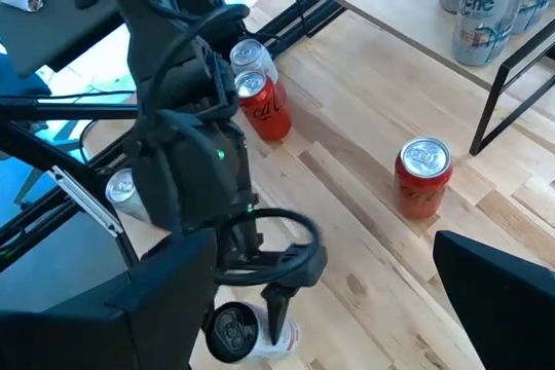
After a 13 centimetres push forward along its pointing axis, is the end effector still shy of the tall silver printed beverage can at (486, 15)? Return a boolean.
True
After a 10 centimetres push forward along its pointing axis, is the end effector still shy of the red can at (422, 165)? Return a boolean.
True
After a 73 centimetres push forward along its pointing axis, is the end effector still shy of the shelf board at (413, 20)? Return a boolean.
False
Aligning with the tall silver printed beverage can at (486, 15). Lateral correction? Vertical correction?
Right: 16.8 centimetres and up: 9.7 centimetres.
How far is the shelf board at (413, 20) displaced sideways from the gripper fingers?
Right: 13.6 centimetres.
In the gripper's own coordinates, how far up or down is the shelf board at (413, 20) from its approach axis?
Up: 10.6 centimetres.
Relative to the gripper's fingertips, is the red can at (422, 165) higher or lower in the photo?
Higher.
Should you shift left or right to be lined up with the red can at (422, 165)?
Right.
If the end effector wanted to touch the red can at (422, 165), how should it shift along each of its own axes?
Right: 12.4 centimetres, down: 5.6 centimetres and forward: 26.1 centimetres.
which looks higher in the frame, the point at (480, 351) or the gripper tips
The gripper tips.
